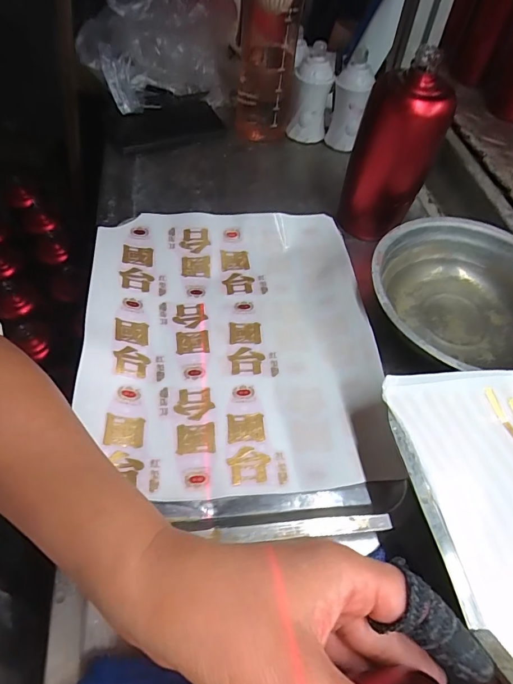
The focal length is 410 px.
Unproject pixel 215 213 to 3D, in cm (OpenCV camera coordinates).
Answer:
(-4.8, -15.1, 48.5)

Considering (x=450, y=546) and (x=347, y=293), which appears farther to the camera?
(x=347, y=293)

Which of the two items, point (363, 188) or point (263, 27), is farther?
point (263, 27)

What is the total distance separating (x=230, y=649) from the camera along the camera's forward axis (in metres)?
0.139

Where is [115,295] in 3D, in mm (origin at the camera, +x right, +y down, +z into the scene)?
(-136, -45, 400)

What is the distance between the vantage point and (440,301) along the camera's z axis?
443 mm

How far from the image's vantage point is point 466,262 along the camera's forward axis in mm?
465

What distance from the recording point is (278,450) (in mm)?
341

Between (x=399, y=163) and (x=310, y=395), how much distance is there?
0.270 meters

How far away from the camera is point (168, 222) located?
466 mm

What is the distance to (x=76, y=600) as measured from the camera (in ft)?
0.885

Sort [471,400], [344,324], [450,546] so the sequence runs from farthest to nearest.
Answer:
[344,324] → [471,400] → [450,546]

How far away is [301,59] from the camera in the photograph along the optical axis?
0.586 meters

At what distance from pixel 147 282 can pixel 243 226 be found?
0.429 ft

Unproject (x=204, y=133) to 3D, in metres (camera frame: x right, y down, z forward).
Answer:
(-0.074, -0.297, 0.589)

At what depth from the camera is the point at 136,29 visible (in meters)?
0.601

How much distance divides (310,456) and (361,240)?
0.288 meters

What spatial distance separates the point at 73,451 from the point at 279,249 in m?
0.327

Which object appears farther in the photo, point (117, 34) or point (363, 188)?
point (117, 34)

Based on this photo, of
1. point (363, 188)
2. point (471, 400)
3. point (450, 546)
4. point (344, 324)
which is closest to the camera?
point (450, 546)

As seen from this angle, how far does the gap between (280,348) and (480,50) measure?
640mm

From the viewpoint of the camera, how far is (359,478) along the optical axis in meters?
0.329

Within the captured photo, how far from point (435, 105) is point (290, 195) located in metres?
0.208
